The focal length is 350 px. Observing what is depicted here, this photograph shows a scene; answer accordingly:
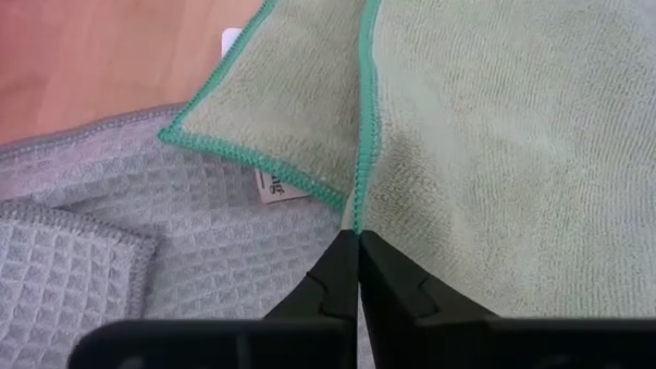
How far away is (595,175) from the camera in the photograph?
164mm

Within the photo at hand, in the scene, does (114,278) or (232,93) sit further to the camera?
(232,93)

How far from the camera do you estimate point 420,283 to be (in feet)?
0.232

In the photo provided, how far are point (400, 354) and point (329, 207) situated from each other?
8.6 centimetres

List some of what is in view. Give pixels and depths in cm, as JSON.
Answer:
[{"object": "grey towel", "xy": [73, 272], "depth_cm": 12.6}]

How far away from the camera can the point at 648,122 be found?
16.8 centimetres

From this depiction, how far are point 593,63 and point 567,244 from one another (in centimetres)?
9.4

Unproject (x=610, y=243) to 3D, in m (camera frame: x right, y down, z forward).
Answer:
(0.127, 0.026, 0.157)

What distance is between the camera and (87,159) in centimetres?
14.0

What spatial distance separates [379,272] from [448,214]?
0.078 meters

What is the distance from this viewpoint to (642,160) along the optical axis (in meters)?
0.165

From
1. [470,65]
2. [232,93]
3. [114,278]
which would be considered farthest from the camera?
[470,65]

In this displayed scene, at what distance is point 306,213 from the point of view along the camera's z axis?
0.146 meters

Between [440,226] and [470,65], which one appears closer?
[440,226]

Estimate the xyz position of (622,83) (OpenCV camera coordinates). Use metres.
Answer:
(0.146, -0.050, 0.173)

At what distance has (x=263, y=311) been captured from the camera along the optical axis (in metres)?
0.132

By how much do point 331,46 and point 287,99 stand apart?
0.036 m

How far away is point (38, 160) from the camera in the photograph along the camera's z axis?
137 mm
